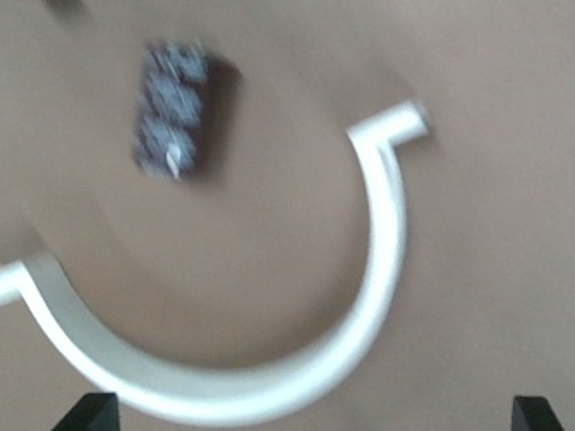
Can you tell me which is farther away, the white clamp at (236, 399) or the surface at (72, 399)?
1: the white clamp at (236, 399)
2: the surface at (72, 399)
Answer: 2
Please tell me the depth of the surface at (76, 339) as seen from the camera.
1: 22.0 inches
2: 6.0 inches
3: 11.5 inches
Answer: 3
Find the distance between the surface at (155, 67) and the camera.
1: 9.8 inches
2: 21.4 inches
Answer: 1
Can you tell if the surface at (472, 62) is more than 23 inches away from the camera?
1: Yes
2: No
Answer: 2
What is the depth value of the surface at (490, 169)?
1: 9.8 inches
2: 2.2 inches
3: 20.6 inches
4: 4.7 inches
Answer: 1
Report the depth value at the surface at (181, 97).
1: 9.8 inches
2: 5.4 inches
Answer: 1
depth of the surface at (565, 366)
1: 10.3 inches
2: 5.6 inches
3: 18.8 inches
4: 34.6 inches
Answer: 1
